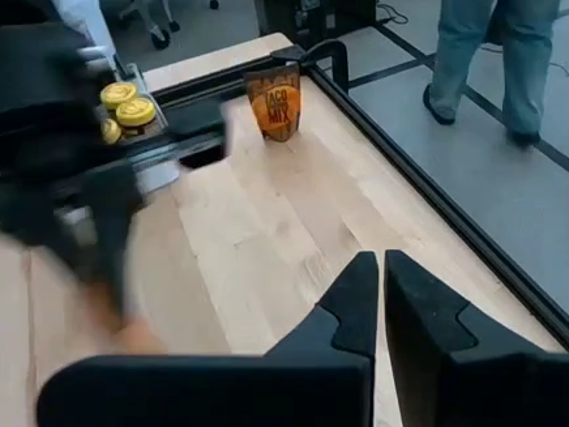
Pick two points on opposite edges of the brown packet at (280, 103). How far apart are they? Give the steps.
Actual span ≈ 6.7 cm
Endpoints: (254, 109), (299, 100)
Span in the image = √((299 - 254)² + (109 - 100)²) = 46 px
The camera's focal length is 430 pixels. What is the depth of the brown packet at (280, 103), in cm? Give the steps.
Depth = focal length · actual span / span in the image = 430 · 6.7 / 46 = 62.6 cm
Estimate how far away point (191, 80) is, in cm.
76.0
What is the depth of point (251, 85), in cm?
59.8
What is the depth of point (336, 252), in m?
0.521
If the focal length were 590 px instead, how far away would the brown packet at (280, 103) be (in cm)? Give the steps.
Depth = focal length · actual span / span in the image = 590 · 6.7 / 46 = 85.9 cm
